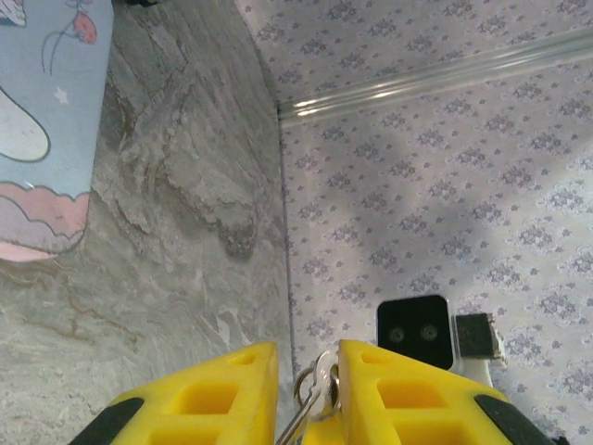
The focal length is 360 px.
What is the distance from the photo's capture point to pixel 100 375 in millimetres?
214

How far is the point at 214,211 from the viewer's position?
1.284 ft

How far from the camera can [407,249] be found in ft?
2.097

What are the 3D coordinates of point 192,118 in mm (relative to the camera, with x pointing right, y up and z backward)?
(-106, 108, -374)

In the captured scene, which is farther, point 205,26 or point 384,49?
point 384,49

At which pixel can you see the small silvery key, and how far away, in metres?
(322, 383), 0.101 metres

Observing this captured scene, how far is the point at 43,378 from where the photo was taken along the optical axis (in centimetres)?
18.2

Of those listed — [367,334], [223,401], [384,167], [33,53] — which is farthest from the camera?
[384,167]

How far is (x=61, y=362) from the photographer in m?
0.192

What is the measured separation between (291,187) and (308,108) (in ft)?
0.627

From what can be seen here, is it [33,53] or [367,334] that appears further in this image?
[367,334]

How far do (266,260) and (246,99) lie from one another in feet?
0.813

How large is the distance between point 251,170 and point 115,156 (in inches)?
11.25

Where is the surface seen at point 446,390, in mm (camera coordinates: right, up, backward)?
(27, -30, -64)

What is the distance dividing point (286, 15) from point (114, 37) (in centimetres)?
43.3

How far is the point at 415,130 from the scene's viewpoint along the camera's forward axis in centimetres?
72.3

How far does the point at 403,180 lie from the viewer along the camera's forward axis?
2.266 feet

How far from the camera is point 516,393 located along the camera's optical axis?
1.702 ft
